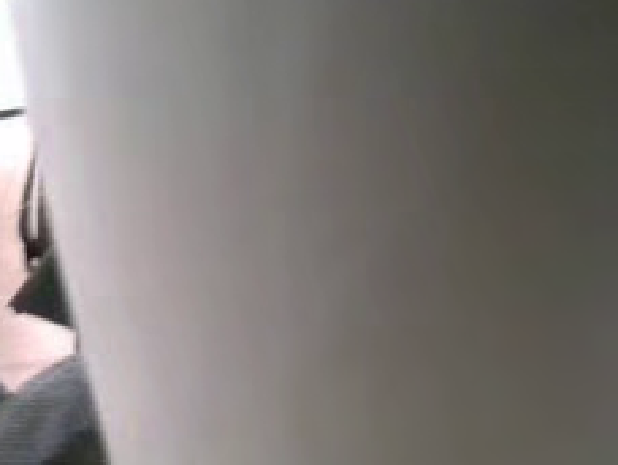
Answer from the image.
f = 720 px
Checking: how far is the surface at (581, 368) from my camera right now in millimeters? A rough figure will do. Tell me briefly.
I'd estimate 50 mm.
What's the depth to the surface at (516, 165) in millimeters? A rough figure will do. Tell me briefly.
I'd say 44 mm.
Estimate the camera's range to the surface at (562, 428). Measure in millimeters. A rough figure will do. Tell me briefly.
Its depth is about 52 mm.
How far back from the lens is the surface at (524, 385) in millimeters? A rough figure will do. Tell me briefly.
Depth: 51 mm.
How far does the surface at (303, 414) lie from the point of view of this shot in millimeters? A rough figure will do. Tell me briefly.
The surface at (303, 414) sits about 53 mm away.
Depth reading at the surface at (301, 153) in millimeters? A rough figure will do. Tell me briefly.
45 mm or so.
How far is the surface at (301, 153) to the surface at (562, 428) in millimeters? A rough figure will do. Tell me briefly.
Roughly 27 mm in a straight line.
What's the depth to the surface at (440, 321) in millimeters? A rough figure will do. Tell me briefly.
50 mm, roughly.
